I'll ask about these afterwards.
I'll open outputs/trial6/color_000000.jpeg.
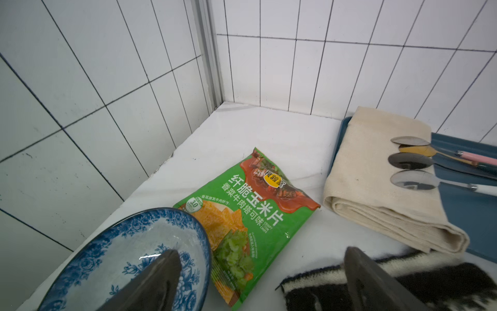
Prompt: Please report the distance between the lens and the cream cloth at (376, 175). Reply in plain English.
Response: Somewhere near 245 millimeters.

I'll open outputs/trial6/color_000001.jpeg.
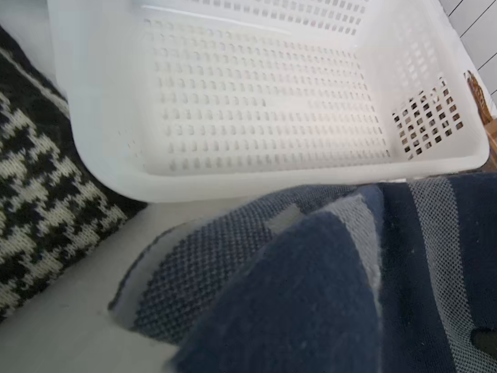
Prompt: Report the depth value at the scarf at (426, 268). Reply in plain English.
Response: 158 millimeters or so.

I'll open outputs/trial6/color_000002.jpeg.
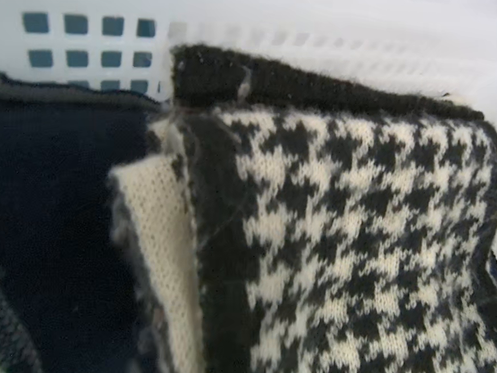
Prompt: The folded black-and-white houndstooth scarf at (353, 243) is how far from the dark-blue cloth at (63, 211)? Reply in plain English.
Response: Close to 114 millimeters.

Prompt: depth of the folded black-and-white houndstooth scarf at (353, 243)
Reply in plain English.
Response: Around 161 millimeters.

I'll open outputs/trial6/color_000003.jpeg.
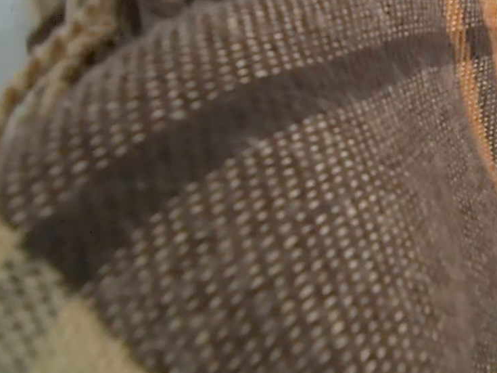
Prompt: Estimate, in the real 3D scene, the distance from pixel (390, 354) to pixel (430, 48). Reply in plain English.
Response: I get 69 millimeters.

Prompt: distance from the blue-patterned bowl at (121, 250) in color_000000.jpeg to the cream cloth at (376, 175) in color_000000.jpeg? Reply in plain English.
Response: Looks like 325 millimeters.

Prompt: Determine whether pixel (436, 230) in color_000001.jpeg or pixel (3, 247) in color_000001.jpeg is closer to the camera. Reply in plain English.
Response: Pixel (436, 230) in color_000001.jpeg is the nearer one.

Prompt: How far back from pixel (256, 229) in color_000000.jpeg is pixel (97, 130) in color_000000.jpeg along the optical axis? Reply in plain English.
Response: Pixel (97, 130) in color_000000.jpeg sits 61 millimeters further back.

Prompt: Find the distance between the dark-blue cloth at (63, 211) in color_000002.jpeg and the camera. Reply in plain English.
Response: Approximately 146 millimeters.

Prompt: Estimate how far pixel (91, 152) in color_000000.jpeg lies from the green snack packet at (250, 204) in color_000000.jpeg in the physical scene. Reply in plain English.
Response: Around 252 millimeters, point to point.

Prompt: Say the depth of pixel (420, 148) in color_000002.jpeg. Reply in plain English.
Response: The camera is 172 millimeters from pixel (420, 148) in color_000002.jpeg.

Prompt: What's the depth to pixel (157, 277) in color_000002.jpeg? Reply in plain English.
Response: It's roughly 114 millimeters from the lens.

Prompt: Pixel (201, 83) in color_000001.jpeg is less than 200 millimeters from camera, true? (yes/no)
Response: No

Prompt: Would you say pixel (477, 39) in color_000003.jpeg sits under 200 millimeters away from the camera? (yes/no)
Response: Yes

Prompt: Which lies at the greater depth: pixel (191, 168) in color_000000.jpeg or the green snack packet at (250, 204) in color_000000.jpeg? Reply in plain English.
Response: Pixel (191, 168) in color_000000.jpeg, it's more distant.

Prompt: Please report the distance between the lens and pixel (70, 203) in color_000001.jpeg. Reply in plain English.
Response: It's about 230 millimeters away.

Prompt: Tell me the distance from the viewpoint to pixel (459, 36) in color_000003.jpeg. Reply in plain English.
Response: 108 millimeters or so.

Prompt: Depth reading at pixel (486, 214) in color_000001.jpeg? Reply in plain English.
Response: About 157 millimeters from the camera.

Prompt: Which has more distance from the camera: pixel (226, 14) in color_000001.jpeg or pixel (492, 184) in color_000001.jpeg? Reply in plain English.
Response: Pixel (226, 14) in color_000001.jpeg, by depth.

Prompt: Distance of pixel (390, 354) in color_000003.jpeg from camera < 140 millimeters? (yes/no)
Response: Yes

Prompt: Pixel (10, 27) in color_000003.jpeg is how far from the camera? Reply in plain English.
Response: Estimated at 152 millimeters.

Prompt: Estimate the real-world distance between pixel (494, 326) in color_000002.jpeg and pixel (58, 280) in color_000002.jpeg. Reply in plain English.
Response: Straight line: 219 millimeters.

